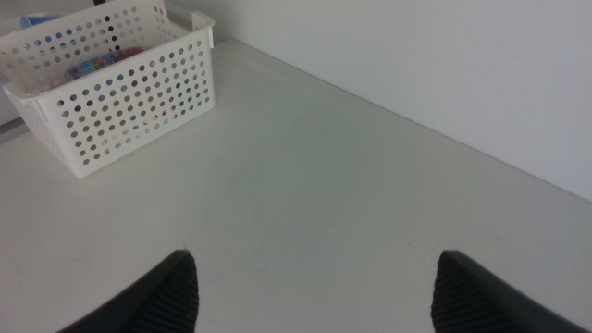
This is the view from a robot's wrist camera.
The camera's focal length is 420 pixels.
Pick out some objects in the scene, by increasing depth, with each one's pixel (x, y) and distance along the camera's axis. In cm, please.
- white plastic basket: [92, 121], 53.7 cm
- colorful plastic package: [98, 63], 66.9 cm

